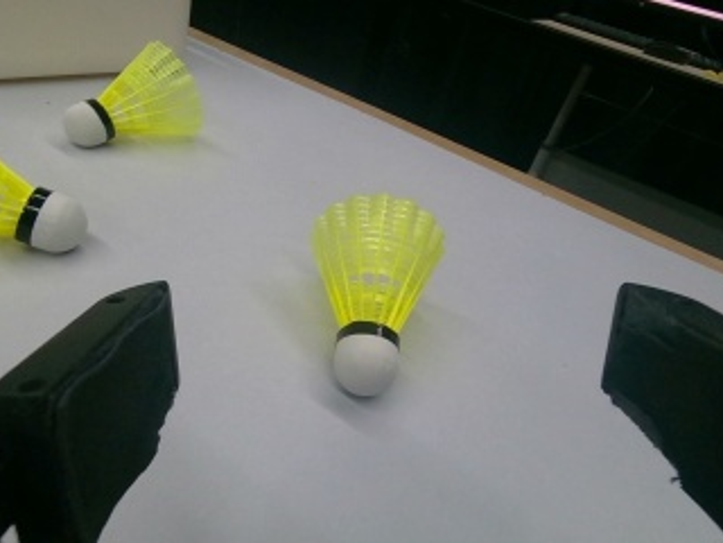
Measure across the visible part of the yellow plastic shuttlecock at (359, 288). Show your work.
Real size ≈ 7.1 cm
Edge pixels: (335, 352), (394, 198)
Size in pixels = sqrt((394 - 335)^2 + (352 - 198)^2) = 165 px
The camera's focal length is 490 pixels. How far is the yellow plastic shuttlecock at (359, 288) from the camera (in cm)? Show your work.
Distance = focal length * real size / size in pixels = 490 * 7.1 / 165 = 21.1 cm
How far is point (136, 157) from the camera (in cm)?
31.9
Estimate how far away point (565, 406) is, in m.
0.226
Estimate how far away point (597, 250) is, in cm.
38.0
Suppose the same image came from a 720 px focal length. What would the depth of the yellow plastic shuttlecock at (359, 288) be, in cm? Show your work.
Distance = focal length * real size / size in pixels = 720 * 7.1 / 165 = 31.0 cm
